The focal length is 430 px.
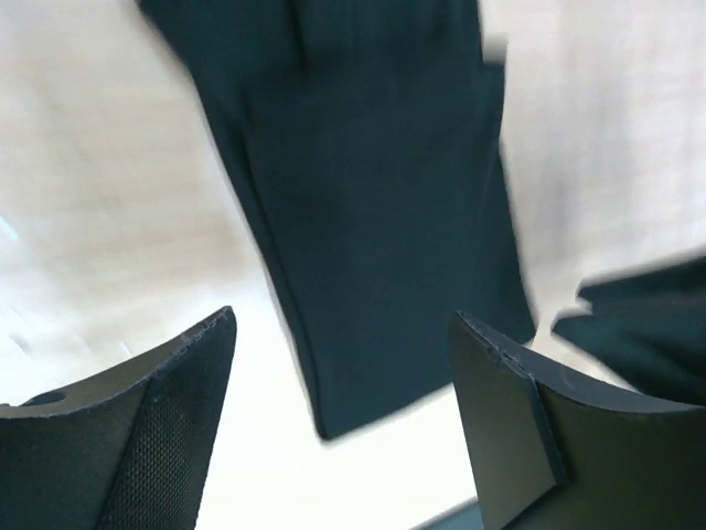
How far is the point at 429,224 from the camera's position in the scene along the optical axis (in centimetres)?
26.7

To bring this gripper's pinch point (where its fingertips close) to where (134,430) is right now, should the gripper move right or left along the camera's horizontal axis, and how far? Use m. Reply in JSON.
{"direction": "left", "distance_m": 0.036}

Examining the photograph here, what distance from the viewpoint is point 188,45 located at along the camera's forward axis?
197 mm

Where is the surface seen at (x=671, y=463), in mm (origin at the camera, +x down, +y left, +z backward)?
(24, -39, -52)

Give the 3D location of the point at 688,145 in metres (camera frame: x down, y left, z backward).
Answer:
(-0.101, -0.278, -0.356)

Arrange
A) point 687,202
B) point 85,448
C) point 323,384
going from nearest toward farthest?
1. point 85,448
2. point 323,384
3. point 687,202

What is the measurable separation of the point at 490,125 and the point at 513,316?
5.33 inches

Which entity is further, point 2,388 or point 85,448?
point 2,388

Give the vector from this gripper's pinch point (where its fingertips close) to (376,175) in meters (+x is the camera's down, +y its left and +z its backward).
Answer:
(-0.070, -0.016, -0.095)

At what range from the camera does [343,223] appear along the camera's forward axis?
24.3 centimetres

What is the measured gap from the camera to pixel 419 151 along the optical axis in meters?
0.252

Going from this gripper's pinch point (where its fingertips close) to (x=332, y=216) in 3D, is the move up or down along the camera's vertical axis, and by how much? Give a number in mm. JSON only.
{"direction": "up", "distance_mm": 46}

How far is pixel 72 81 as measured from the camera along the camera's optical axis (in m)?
0.187

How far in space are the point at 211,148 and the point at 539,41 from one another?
220mm

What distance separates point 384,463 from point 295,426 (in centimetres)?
7.5

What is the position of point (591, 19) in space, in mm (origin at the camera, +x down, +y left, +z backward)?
(-168, -161, -291)

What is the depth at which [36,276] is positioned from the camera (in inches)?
7.71

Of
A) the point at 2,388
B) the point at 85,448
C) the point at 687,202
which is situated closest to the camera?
the point at 85,448

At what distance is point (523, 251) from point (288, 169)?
7.08 inches

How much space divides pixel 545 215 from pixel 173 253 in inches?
9.75

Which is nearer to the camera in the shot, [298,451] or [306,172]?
[306,172]

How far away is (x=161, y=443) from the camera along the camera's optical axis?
8.9 centimetres

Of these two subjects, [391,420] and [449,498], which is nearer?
[391,420]

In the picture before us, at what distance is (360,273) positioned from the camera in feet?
0.832

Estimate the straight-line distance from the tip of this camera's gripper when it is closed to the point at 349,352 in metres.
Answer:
0.118

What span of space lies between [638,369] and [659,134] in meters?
0.217

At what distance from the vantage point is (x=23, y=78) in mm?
180
